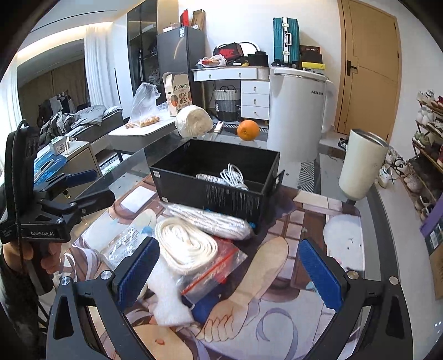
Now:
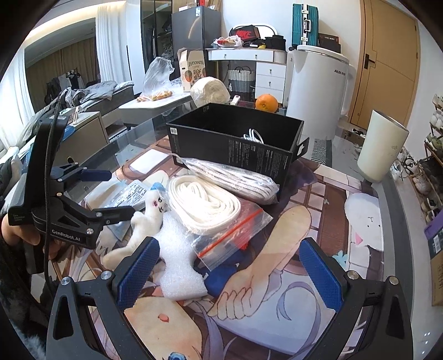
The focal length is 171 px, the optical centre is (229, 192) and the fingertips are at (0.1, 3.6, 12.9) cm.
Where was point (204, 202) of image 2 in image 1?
[185, 245]
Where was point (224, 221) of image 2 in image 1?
[203, 263]
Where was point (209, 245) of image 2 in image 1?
[191, 284]
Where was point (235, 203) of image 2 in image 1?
[212, 245]
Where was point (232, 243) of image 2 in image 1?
[211, 281]
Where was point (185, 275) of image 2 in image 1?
[175, 307]
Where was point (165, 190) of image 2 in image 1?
[153, 232]
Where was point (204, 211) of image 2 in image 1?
[186, 254]
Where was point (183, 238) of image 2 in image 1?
[170, 275]
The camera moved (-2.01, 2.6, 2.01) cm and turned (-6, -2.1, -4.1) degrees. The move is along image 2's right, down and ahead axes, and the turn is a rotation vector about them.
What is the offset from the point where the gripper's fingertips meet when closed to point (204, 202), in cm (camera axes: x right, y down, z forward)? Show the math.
Match in image 1: (185, 245)
Lens distortion: too large to triangulate
Estimated depth ≈ 15.9 cm
Right of the camera = (x − centre x) × depth ÷ focal length = (204 − 229) × 15.9 ÷ 171 = -2.3 cm
Down from the camera = (y − centre y) × depth ÷ focal length = (202 − 192) × 15.9 ÷ 171 = 0.9 cm
Offset = (right, down, depth) − fingertips = (-2.3, 0.9, 15.9) − (0.1, 3.6, 12.9) = (-2.4, -2.7, 3.0) cm
Is that point where the fingertips would close? no
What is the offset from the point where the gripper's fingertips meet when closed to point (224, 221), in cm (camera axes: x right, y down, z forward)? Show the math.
Match in image 1: (203, 263)
Lens distortion: too large to triangulate
Estimated depth ≈ 14.1 cm
Right of the camera = (x − centre x) × depth ÷ focal length = (224 − 229) × 14.1 ÷ 171 = -0.4 cm
Down from the camera = (y − centre y) × depth ÷ focal length = (221 − 192) × 14.1 ÷ 171 = 2.4 cm
Offset = (right, down, depth) − fingertips = (-0.4, 2.4, 14.1) − (0.1, 3.6, 12.9) = (-0.5, -1.2, 1.2) cm
Is that point where the fingertips would close? maybe
